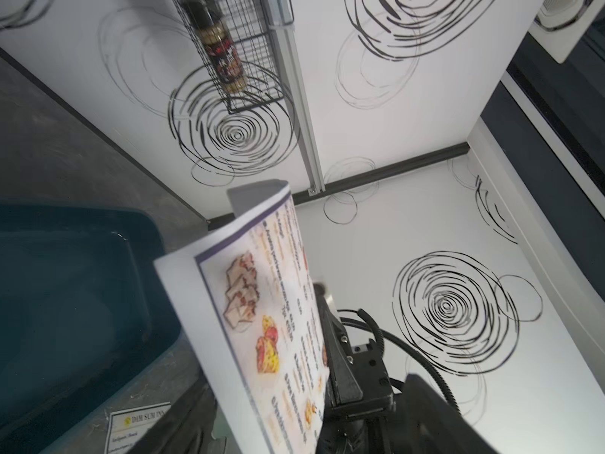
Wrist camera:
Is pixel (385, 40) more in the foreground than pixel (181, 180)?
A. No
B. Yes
B

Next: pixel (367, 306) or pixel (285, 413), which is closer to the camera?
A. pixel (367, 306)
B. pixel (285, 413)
B

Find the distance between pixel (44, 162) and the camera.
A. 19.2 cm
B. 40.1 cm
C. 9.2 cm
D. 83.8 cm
B

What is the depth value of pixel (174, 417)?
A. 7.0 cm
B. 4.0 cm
A

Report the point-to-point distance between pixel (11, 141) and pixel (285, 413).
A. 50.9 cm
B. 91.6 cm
A

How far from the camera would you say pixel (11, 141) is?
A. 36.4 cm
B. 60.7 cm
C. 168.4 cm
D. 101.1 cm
A

